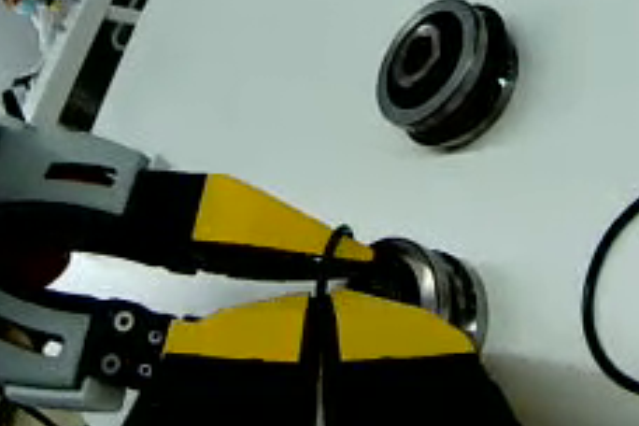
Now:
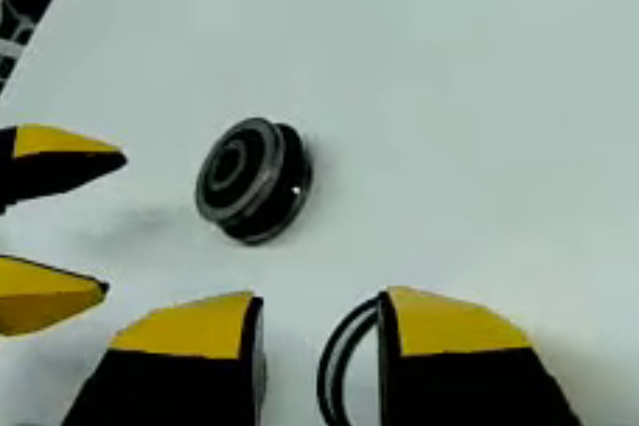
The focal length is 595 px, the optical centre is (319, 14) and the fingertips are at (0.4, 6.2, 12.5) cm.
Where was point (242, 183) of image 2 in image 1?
[438, 75]
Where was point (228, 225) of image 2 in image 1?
[422, 128]
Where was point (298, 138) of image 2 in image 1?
[501, 24]
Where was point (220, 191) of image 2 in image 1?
[409, 88]
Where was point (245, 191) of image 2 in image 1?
[443, 85]
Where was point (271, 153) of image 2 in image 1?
[473, 37]
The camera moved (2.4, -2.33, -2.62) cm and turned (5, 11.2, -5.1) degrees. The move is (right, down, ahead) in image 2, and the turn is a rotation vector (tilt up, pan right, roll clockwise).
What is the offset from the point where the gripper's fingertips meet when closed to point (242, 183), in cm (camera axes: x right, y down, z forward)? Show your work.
Match in image 1: (438, 75)
Lens distortion: small
Without the rotation = (438, 75) rotated by (-5, -11.2, 5.1) degrees = (313, 132)
Disparity in x = 313 - 242 = 71 px
Pixels from centre = 313 - 319 = -6 px
Depth = (focal length * move right - pixels from centre * move ahead) / disparity = (595 * 2.4 - (-6) * (-2.62)) / 71 = (1428 - 15.72) / 71 = 1412.28 / 71 = 19.9 cm
Right of the camera ~ -2.7 cm
Down from the camera ~ 5.9 cm
Offset = (right, down, depth) - fingertips = (-2.7, 5.9, 19.9) - (0.4, 6.2, 12.5) = (-3.1, -0.3, 7.4) cm
Would the fingertips close on that exact spot? no
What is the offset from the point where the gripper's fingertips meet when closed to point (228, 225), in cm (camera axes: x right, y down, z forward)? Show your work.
Match in image 1: (422, 128)
Lens distortion: too large to triangulate
Estimated depth ~ 19.0 cm
Right of the camera ~ -3.1 cm
Down from the camera ~ 7.1 cm
Offset = (right, down, depth) - fingertips = (-3.1, 7.1, 19.0) - (0.4, 6.2, 12.5) = (-3.5, 0.9, 6.5) cm
Would the fingertips close on that exact spot? no
